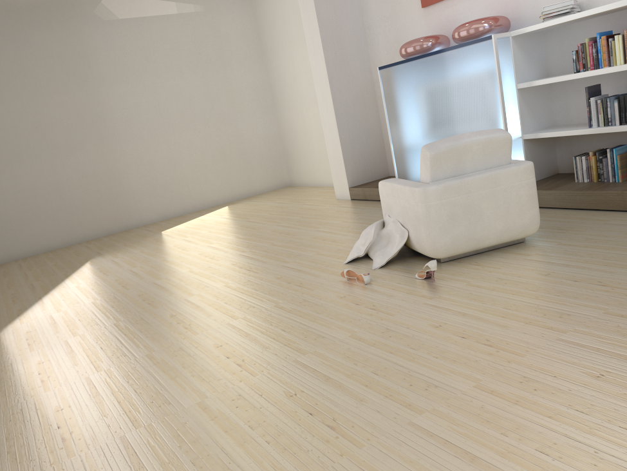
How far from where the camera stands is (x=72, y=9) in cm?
842

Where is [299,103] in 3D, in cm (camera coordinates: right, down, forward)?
(-23, -217, 941)

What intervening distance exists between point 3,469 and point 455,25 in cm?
578

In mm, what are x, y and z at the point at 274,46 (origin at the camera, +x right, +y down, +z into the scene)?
(-655, -3167, 9586)

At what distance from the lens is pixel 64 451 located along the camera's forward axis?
2494 mm

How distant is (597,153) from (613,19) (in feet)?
3.68

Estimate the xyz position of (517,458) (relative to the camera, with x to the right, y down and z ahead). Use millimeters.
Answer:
(663, 725, 1864)

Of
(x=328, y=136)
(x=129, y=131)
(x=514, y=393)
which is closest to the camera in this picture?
(x=514, y=393)

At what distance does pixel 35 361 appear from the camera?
3750 millimetres

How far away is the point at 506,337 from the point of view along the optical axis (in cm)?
273

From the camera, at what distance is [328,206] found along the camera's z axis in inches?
293

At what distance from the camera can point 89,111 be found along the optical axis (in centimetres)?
866

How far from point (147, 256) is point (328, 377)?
439 cm

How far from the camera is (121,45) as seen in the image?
8.82m

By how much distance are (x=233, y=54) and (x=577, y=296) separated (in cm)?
805

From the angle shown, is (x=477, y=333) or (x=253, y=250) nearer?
(x=477, y=333)

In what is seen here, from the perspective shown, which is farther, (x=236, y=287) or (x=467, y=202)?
(x=236, y=287)

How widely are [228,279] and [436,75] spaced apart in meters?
2.92

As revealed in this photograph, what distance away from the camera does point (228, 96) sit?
9.79m

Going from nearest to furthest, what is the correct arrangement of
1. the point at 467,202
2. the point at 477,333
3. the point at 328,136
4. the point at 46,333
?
1. the point at 477,333
2. the point at 467,202
3. the point at 46,333
4. the point at 328,136

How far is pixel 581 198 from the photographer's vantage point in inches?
186

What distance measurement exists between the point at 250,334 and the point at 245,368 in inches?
19.1
